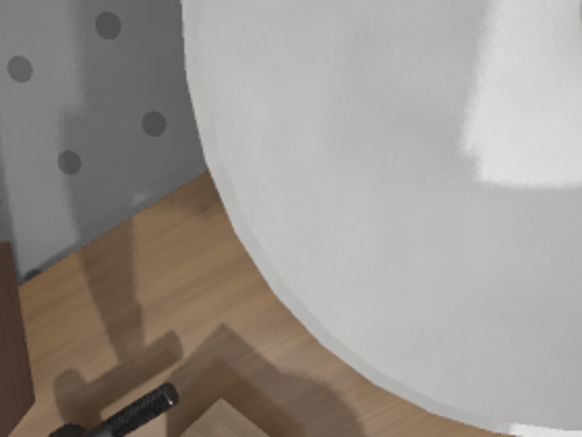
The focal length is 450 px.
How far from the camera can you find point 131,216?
0.133 m

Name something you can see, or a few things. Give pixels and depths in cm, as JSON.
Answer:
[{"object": "bowl", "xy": [496, 129], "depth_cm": 12.9}]

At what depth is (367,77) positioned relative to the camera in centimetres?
12.3

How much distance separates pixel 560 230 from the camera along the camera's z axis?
135 mm

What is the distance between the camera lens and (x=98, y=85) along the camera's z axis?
12.4 centimetres

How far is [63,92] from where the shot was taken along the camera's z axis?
12.4 centimetres

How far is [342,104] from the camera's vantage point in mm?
120

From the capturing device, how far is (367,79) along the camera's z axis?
123 millimetres

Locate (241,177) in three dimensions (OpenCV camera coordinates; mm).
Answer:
(-10, -8, 90)

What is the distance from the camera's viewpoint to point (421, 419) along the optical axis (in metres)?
0.152
